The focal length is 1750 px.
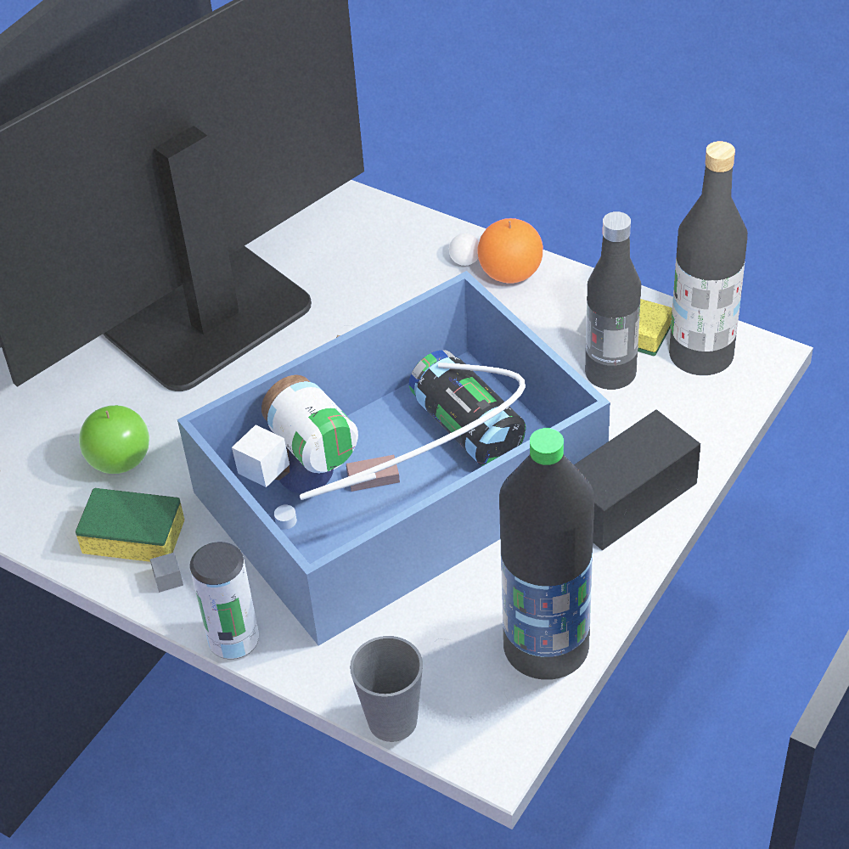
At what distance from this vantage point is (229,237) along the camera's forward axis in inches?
82.10

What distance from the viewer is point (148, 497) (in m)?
1.898

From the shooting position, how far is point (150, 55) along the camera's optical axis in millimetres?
1846

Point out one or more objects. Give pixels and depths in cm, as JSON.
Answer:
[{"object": "can", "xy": [224, 599], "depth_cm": 171.6}, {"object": "box", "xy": [638, 475], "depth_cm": 184.6}]

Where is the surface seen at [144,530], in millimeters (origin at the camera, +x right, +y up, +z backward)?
(-299, -113, -1867)

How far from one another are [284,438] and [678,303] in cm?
47.7

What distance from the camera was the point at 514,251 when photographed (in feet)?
6.891

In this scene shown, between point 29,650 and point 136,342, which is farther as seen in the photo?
point 29,650

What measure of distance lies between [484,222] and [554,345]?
139.3 cm

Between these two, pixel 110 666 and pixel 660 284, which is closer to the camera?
pixel 110 666

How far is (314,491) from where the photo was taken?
5.904ft

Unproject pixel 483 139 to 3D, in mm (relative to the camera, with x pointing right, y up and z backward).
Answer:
(122, 588, -3609)

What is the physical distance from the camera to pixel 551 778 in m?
2.585

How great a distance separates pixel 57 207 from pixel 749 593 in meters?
1.394

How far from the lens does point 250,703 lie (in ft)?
8.861

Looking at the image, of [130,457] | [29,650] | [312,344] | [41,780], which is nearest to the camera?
[130,457]

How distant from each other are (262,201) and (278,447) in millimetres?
395

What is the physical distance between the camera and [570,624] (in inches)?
66.86
